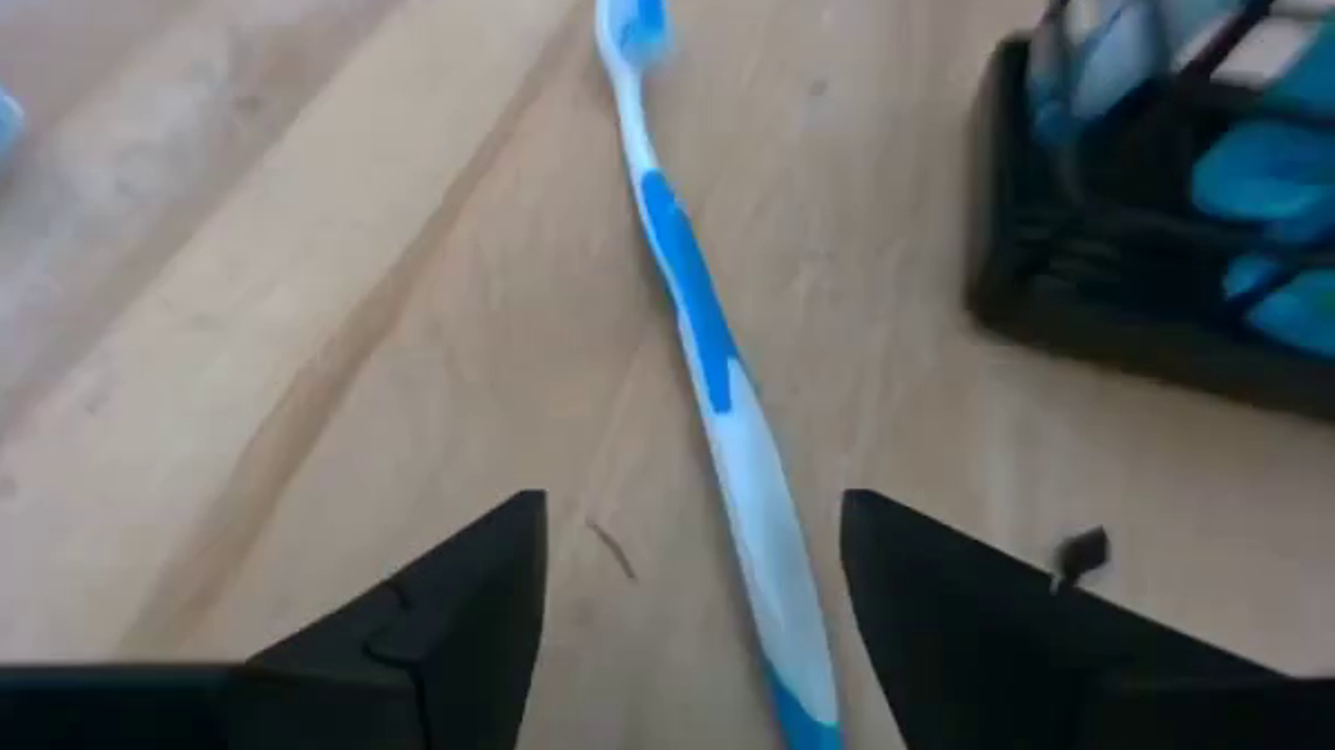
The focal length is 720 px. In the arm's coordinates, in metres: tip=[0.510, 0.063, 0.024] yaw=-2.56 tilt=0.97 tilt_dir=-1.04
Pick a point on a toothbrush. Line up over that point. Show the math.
Toothbrush: at (632, 21)
Going straight down, the gripper lands at: (682, 549)
Gap right in the picture ≈ -0.010 m
Gap up in the picture ≈ 0.131 m
Picture right, in the arm's axes = (cos(yaw), sin(yaw)) = (cos(-2.56), sin(-2.56)) = (-0.836, -0.549)
Picture up, in the arm's axes = (-sin(yaw), cos(yaw)) = (0.549, -0.836)
Move = gap right × picture right + gap up × picture up = -0.010 × (-0.836, -0.549) + 0.131 × (0.549, -0.836) = (0.080, -0.104) m
Goal = tip + move = (0.510, 0.063) + (0.080, -0.104) = (0.590, -0.041) m
Distance to move = √(0.080² + (-0.104)²) = 0.131 m
Already lined up (within 0.02 m)? 0.131 ≥ 0.02, so no
